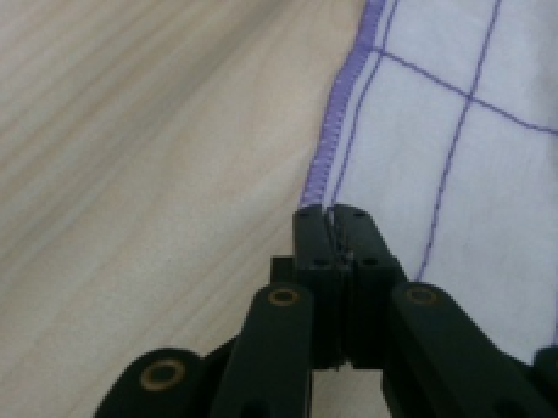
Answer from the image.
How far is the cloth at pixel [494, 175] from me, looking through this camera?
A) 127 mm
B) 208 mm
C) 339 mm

A)

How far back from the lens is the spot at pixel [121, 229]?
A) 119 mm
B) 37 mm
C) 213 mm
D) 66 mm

A)

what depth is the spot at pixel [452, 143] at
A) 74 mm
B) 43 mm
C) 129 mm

C)

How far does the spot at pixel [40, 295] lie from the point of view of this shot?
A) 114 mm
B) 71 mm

A)

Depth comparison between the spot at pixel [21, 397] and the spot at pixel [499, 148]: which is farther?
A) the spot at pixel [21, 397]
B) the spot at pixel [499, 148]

B)

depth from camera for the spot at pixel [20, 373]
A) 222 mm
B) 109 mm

B)

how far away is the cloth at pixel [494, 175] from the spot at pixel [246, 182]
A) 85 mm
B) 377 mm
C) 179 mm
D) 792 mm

A)

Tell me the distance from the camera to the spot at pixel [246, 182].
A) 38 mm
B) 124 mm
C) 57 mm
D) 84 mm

B)

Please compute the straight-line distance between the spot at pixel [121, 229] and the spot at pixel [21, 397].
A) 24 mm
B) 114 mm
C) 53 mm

C)

